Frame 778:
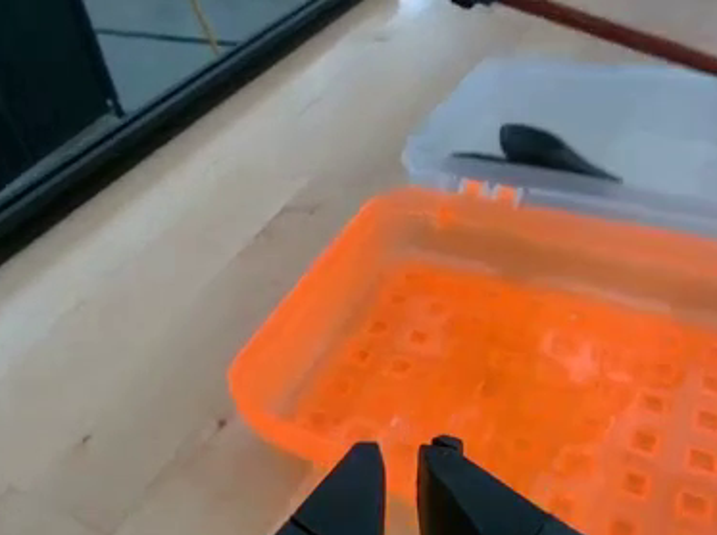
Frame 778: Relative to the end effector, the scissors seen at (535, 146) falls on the right.
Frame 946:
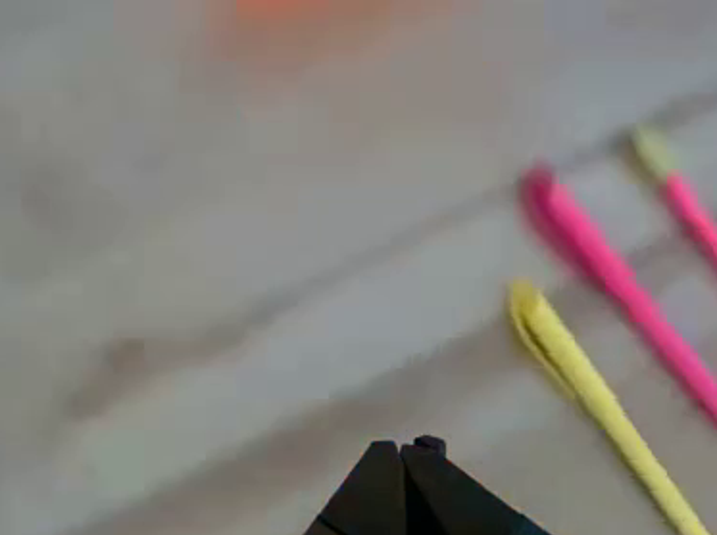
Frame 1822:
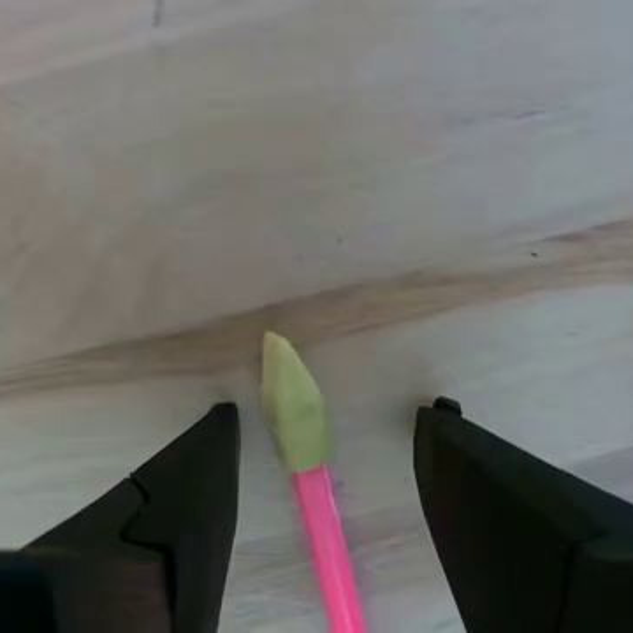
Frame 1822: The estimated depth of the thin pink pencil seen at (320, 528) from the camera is 11.0 centimeters.
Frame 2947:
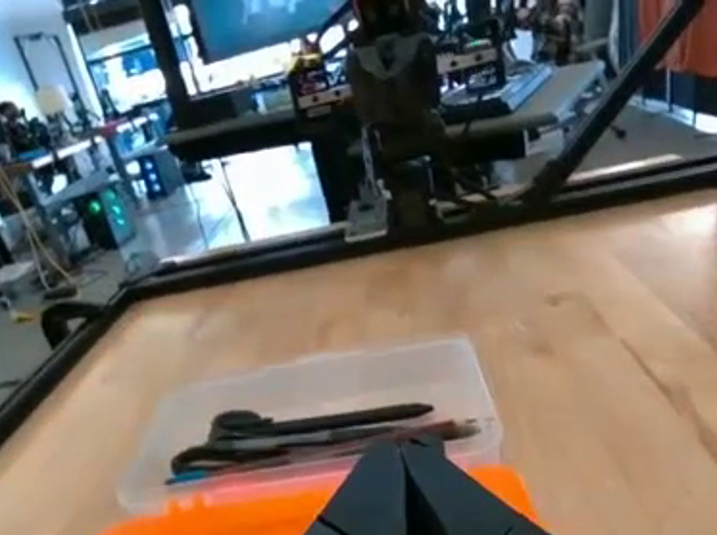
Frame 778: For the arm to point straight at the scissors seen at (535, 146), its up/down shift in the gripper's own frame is 4.6 centimeters up.
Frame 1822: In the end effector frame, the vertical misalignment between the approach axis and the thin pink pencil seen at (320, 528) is 2.0 centimeters down.
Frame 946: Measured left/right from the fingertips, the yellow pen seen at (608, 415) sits 9.9 centimeters to the right.
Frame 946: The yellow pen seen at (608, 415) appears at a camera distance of 24.7 centimeters.
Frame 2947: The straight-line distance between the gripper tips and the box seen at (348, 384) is 33.3 centimeters.
